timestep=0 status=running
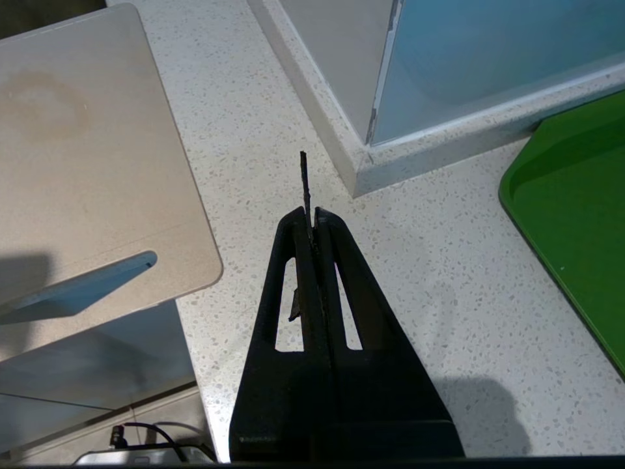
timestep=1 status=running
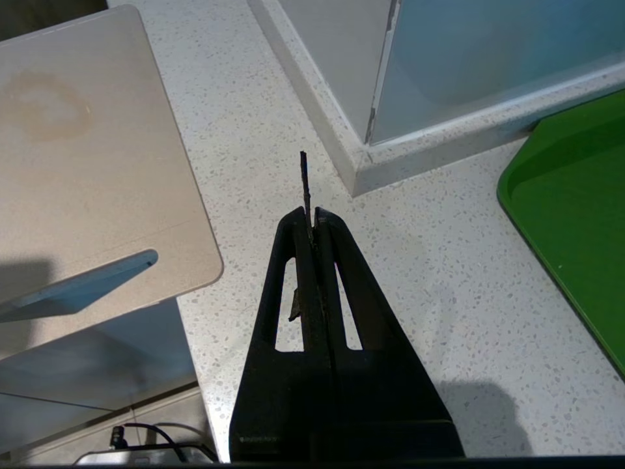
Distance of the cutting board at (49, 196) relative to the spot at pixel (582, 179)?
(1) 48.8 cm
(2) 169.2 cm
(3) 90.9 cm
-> (1) 48.8 cm
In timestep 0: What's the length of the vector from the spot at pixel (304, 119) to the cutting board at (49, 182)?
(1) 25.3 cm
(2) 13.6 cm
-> (1) 25.3 cm
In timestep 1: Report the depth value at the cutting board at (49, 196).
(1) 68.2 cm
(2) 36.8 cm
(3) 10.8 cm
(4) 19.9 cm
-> (2) 36.8 cm
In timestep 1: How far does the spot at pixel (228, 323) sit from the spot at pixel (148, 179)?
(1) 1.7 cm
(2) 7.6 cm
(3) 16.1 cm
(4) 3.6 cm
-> (3) 16.1 cm
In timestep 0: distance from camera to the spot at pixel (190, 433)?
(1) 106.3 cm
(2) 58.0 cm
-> (1) 106.3 cm
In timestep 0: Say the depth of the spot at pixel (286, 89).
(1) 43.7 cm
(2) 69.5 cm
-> (1) 43.7 cm
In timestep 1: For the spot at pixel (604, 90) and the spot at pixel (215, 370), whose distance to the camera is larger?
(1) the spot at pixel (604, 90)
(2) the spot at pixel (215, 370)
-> (1) the spot at pixel (604, 90)
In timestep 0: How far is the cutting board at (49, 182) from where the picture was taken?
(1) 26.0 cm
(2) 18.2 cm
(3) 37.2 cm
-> (3) 37.2 cm
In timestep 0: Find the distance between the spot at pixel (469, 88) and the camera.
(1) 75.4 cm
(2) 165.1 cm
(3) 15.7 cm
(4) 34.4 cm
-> (4) 34.4 cm
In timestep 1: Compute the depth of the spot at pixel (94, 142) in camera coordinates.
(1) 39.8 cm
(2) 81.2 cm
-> (1) 39.8 cm
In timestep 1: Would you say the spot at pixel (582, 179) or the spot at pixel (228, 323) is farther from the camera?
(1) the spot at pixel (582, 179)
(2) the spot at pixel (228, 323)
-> (1) the spot at pixel (582, 179)
